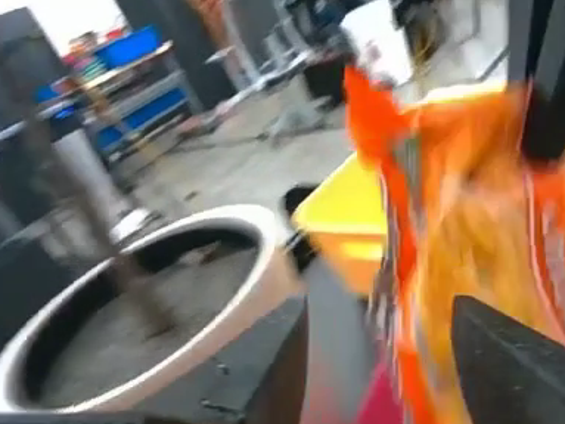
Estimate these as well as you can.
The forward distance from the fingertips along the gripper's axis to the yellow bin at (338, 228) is 21 centimetres.
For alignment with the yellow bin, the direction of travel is left.
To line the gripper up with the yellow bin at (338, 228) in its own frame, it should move 1 centimetre left and 5 centimetres down.
